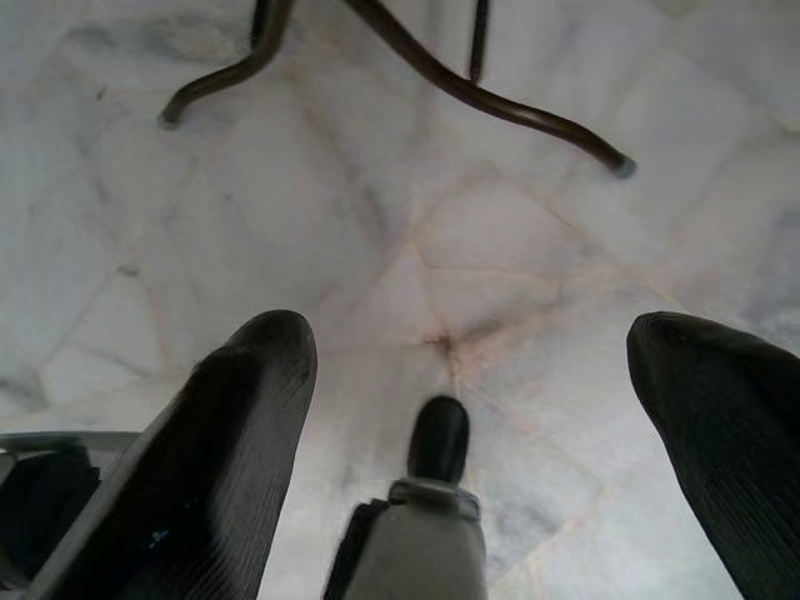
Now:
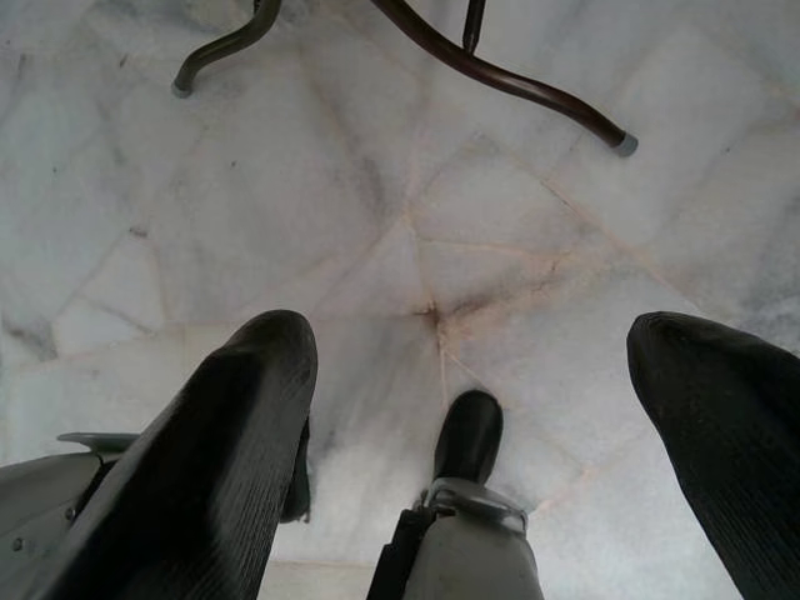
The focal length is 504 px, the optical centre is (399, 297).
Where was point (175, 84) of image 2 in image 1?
[162, 116]
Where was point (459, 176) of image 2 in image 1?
[462, 203]
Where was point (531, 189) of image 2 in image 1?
[535, 213]
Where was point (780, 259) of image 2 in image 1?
[775, 272]
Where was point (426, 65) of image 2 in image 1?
[422, 93]
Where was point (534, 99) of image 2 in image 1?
[539, 128]
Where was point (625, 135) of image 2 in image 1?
[624, 158]
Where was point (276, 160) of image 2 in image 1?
[274, 192]
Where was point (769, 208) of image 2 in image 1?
[762, 223]
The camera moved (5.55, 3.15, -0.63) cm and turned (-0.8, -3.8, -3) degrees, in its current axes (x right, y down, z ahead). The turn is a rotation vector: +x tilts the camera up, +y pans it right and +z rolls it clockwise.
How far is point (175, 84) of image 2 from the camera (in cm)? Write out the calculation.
In image 1: (162, 116)
Lens distortion: small
Without the rotation = (162, 116) rotated by (0.8, 3.8, 3) degrees = (210, 102)
Disparity in x = 210 - 175 = 35 px
Pixels from centre = 210 - 399 = -189 px
Depth = (focal length * move right - pixels from centre * move ahead) / disparity = (504 * 5.55 - (-189) * (-0.63)) / 35 = (2797.2 - 119.07) / 35 = 2678.13 / 35 = 76.5 cm
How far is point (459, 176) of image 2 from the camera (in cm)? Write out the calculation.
In image 1: (462, 203)
Lens distortion: small
Without the rotation = (462, 203) rotated by (0.8, 3.8, 3) degrees = (502, 199)
Disparity in x = 502 - 459 = 43 px
Pixels from centre = 502 - 399 = 103 px
Depth = (focal length * move right - pixels from centre * move ahead) / disparity = (504 * 5.55 - 103 * (-0.63)) / 43 = (2797.2 - (-64.89)) / 43 = 2862.09 / 43 = 66.6 cm
